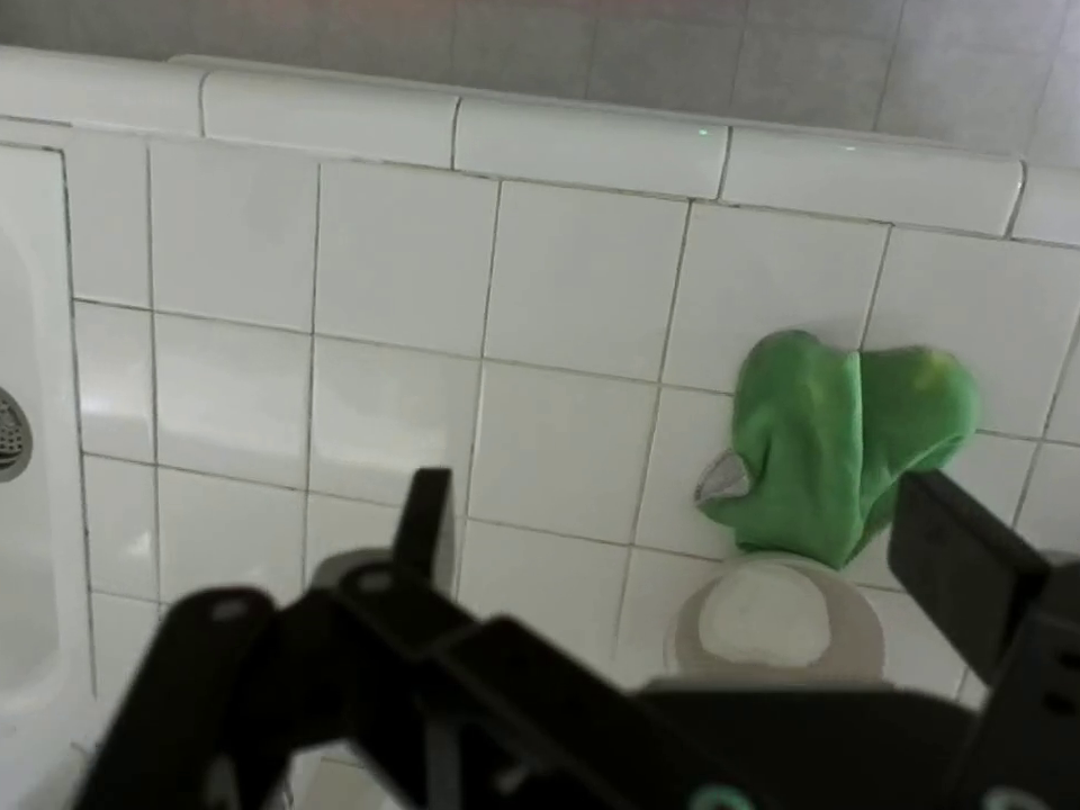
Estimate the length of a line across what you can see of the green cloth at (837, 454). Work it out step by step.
Physical size ≈ 12.7 cm
Edge pixels: (801, 554), (876, 351)
Size in pixels = √((876 − 801)² + (554 − 351)²) = 216 px
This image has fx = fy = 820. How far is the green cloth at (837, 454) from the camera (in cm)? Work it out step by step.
Distance = focal length × physical size ÷ size in pixels = 820 × 12.7 ÷ 216 = 48.2 cm
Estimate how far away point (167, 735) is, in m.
0.086
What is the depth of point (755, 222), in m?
0.473
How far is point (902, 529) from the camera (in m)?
0.158
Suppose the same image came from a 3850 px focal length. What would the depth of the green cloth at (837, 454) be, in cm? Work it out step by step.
Distance = focal length × physical size ÷ size in pixels = 3850 × 12.7 ÷ 216 = 226.4 cm
